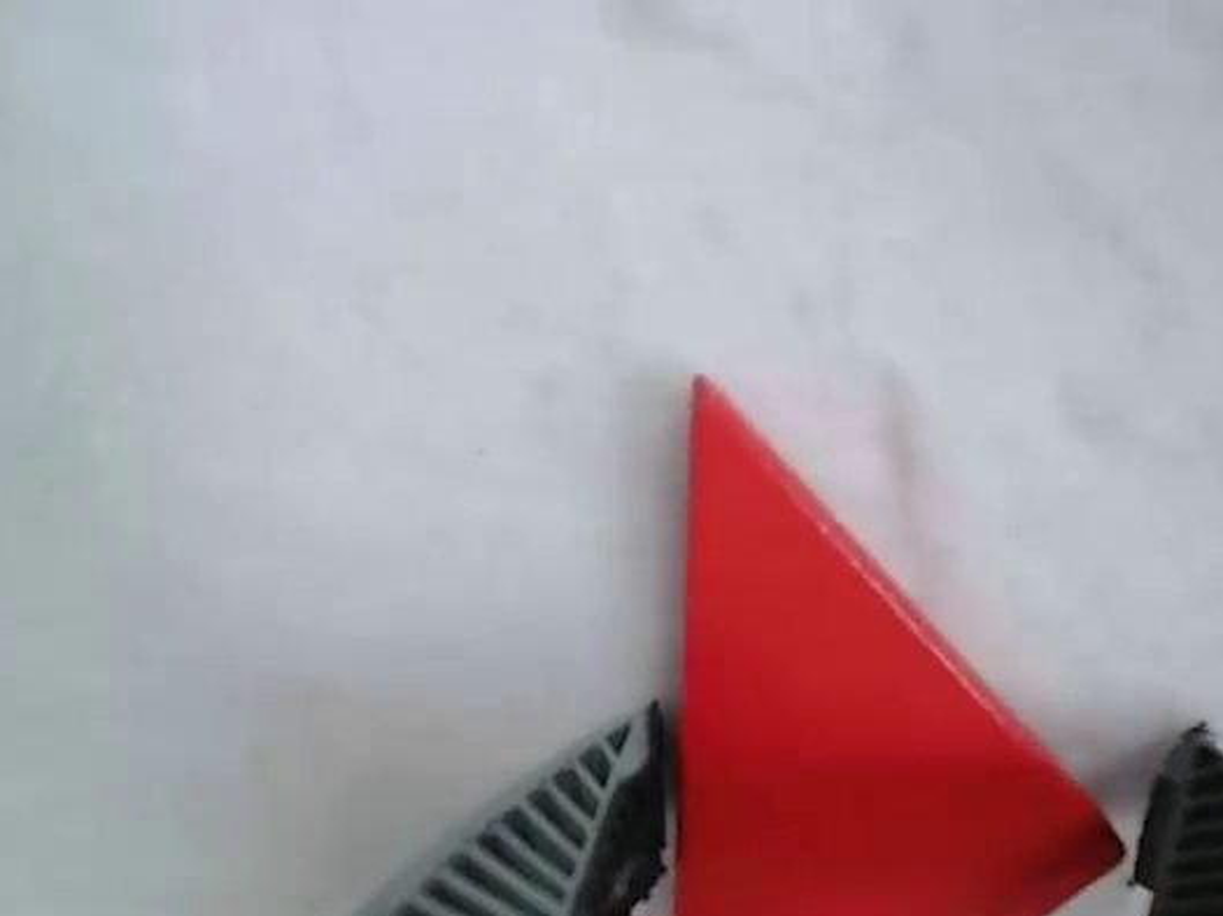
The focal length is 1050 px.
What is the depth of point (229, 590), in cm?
11.3
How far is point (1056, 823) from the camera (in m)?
0.111
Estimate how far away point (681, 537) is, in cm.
10.8
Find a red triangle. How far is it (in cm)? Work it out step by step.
Location: (881, 828)
Endpoints: (683, 749), (1050, 761)
Size in pixels = sqrt((1050 - 683)**2 + (761 - 749)**2) = 367 px
True size ~ 3.8 cm
Distance = focal length * true size / size in pixels = 1050 * 3.8 / 367 = 10.9 cm
